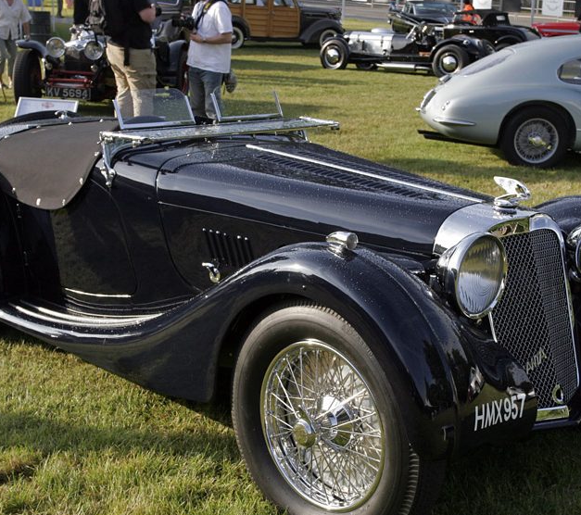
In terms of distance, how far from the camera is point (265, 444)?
2.82 metres

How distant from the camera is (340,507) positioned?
2639 millimetres

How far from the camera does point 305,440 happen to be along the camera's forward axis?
2.72 m

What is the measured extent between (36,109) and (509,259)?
11.6ft

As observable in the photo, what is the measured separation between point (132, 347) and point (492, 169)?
21.4 ft

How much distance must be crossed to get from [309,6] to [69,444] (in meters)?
22.6

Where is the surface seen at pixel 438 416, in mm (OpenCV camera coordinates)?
(444, 475, 2308)

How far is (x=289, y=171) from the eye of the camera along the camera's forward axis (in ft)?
11.5

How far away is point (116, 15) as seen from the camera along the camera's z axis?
8.47m

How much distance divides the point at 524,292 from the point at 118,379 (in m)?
2.07

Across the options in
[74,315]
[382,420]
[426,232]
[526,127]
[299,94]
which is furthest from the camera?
[299,94]

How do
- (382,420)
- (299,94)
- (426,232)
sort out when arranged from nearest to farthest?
(382,420)
(426,232)
(299,94)

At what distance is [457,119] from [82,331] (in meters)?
6.62

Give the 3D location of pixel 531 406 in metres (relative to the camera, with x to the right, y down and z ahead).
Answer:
(0.81, 0.50, 2.58)

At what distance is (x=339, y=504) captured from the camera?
2662 mm

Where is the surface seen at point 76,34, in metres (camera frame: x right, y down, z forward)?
(-3.34, -3.48, 12.23)

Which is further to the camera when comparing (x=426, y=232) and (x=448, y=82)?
(x=448, y=82)

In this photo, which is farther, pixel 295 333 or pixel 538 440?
pixel 538 440

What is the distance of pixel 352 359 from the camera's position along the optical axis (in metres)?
2.50

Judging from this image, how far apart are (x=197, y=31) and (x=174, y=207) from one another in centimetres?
569

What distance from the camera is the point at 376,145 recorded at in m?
9.93

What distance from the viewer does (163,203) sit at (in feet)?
11.6

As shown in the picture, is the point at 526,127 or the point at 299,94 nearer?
the point at 526,127
